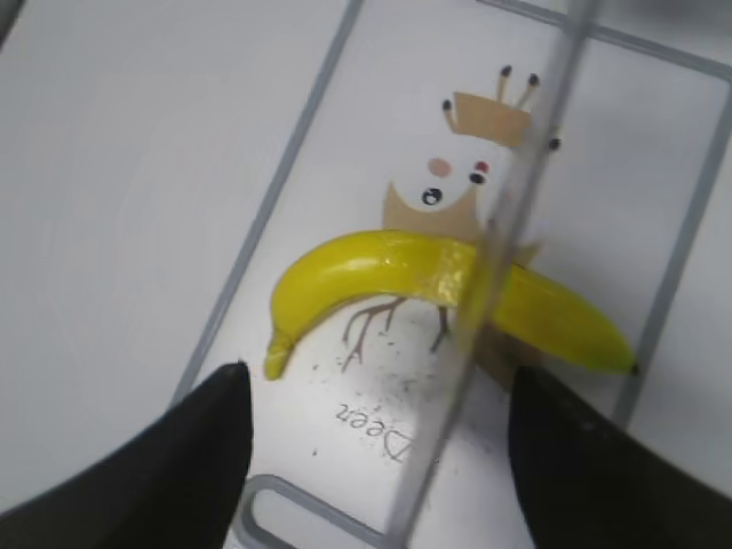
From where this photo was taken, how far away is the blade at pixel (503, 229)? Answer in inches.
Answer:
12.0 inches.
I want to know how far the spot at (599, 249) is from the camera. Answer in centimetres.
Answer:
29.8 centimetres.
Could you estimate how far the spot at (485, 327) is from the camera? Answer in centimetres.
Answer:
28.0 centimetres.
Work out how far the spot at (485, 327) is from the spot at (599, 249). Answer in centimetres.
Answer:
7.7 centimetres.
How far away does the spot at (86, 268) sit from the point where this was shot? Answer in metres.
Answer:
0.336 metres.
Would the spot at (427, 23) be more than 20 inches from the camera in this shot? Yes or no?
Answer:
No.
